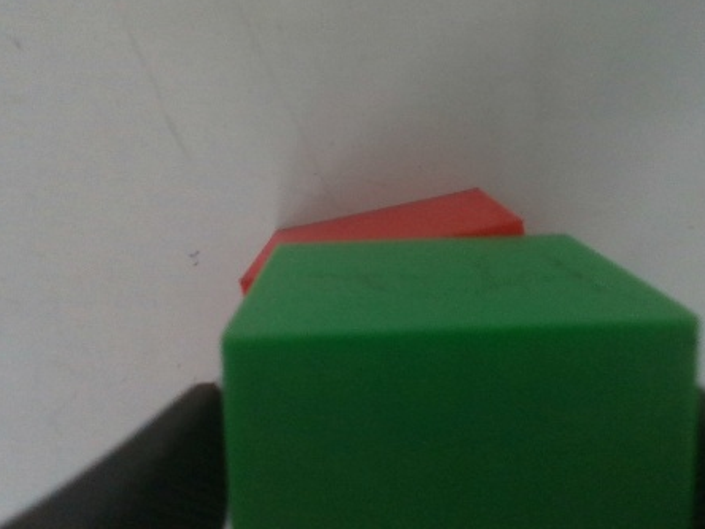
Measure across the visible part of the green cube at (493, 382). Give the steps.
Actual size ≈ 6.3 cm
Opposite edges: (223, 382), (694, 382)
Size in pixels = 694 - 223 = 471 px
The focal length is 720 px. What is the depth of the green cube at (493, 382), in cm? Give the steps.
Distance = focal length × actual size / size in pixels = 720 × 6.3 / 471 = 9.6 cm
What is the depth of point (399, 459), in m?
0.093
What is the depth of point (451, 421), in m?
0.092
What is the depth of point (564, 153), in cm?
17.4
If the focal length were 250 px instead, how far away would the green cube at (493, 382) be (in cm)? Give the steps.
Distance = focal length × actual size / size in pixels = 250 × 6.3 / 471 = 3.3 cm
